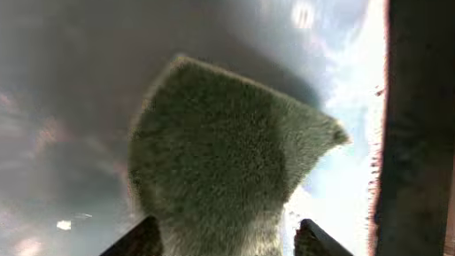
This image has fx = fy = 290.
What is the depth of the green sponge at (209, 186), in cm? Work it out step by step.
Physical span: about 7.0 cm
Edge pixels: (130, 153), (280, 215)
Span in the image = sqrt((280 - 130)^2 + (215 - 153)^2) = 162 px
Distance = focal length * physical span / span in the image = 290 * 7.0 / 162 = 12.5 cm
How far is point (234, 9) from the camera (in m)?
0.117
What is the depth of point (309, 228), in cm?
8.4
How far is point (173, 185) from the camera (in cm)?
11.7
